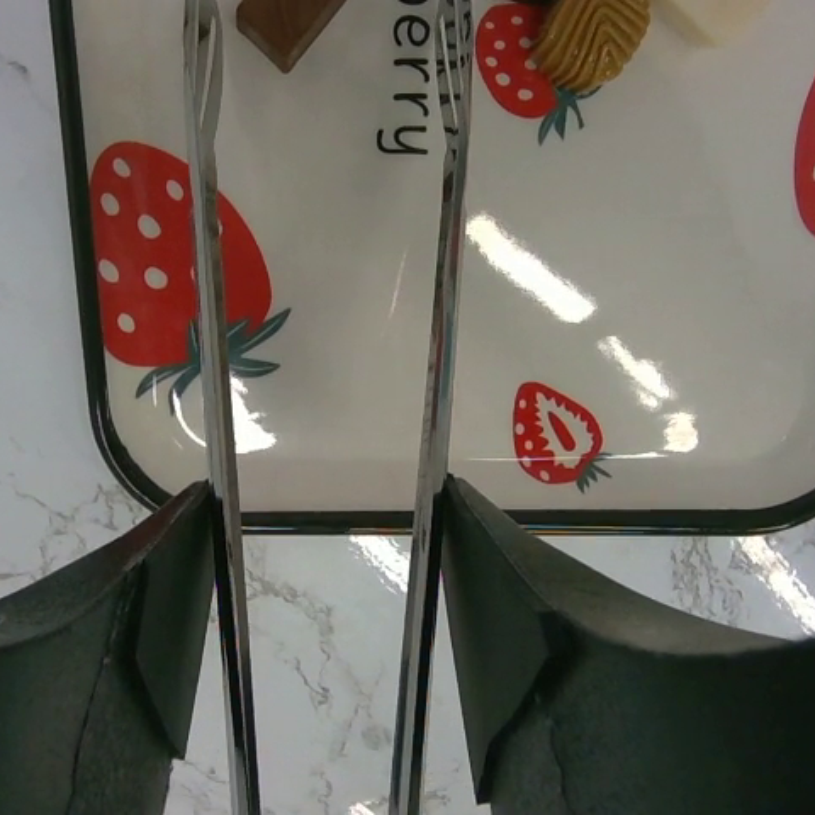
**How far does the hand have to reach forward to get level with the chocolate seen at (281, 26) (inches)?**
Measured along the approach axis, the fingertips are short of the chocolate seen at (281, 26) by 5.0 in.

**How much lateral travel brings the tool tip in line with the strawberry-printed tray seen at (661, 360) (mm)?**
The TCP must translate sideways to align with the strawberry-printed tray seen at (661, 360), by 114 mm right.

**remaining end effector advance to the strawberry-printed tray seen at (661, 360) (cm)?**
The forward offset of the strawberry-printed tray seen at (661, 360) from the gripper's fingertips along the gripper's pointing direction is 7.7 cm.

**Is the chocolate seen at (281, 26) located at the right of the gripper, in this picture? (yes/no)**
no

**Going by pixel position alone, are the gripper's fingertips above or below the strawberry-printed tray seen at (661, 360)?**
The gripper's fingertips appear below the strawberry-printed tray seen at (661, 360) in the photo.

